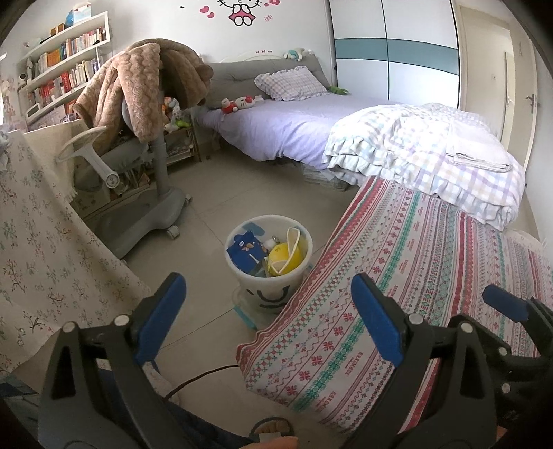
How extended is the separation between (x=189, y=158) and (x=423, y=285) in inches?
72.22

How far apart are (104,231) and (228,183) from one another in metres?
0.815

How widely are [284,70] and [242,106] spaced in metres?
0.850

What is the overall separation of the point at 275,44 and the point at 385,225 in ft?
7.507

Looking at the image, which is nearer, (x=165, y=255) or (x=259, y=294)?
(x=259, y=294)

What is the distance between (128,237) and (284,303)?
31.58 inches

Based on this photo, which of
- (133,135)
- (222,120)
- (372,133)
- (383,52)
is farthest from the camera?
(383,52)

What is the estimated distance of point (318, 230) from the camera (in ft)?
2.942

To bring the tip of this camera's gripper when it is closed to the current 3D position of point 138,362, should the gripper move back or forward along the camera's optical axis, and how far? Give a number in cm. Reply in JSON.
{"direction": "back", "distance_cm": 7.8}

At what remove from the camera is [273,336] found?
0.280 m

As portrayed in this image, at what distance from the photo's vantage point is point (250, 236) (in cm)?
48.2

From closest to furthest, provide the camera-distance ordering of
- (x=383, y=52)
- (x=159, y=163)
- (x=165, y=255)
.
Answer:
(x=165, y=255) → (x=159, y=163) → (x=383, y=52)

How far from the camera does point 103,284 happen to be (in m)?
0.448

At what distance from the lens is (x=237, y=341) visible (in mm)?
552

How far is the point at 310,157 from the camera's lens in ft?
2.909

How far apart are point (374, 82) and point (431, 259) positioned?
263.6cm

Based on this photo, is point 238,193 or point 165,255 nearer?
point 165,255

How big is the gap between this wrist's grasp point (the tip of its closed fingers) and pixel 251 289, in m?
0.317

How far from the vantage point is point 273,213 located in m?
1.027

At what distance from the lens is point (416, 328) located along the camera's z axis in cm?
5.9

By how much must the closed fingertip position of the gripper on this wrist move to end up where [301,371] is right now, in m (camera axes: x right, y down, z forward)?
(0.045, 0.170, 0.097)

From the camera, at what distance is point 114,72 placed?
1.714 ft

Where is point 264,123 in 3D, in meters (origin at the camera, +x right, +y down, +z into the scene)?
(-0.017, -0.515, 1.079)

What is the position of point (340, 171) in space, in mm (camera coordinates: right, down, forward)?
(271, -172, 741)

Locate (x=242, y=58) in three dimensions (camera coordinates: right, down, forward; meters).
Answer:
(-0.243, -1.543, 1.618)

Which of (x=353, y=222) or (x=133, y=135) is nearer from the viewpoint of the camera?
(x=353, y=222)

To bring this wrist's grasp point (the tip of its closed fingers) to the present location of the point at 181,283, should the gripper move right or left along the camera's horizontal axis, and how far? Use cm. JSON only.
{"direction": "left", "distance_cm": 4.5}
